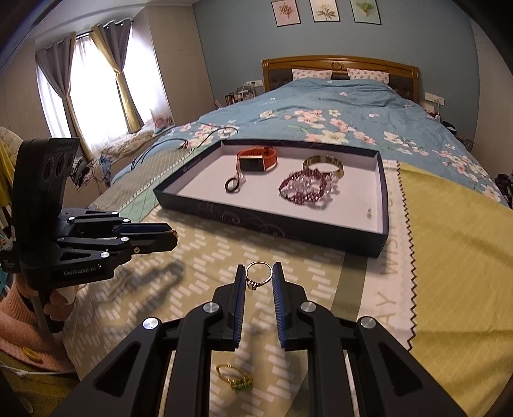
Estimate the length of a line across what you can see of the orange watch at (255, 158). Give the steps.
Real span ≈ 6.1 cm
Opposite edges: (237, 158), (276, 158)
Apparent span = 276 - 237 = 39 px
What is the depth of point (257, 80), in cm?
206.0
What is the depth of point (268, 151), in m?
0.325
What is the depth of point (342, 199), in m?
0.222
